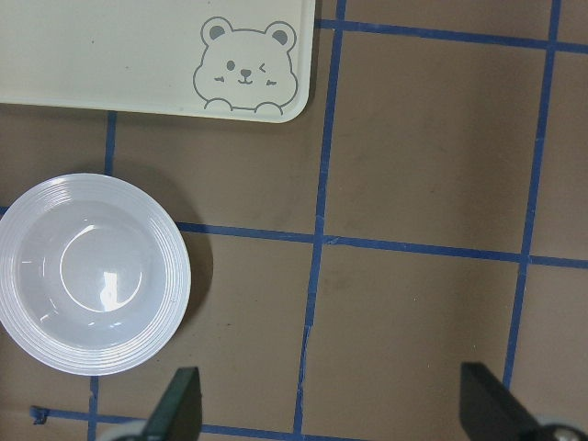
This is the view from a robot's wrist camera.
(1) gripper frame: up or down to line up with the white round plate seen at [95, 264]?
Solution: Down
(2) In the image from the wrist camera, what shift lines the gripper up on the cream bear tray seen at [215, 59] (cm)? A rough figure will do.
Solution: Left 10 centimeters and up 20 centimeters
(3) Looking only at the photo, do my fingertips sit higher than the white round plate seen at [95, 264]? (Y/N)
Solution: N
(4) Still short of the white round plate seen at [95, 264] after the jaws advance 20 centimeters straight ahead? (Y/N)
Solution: Y
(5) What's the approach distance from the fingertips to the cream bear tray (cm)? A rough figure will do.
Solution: 34 centimeters
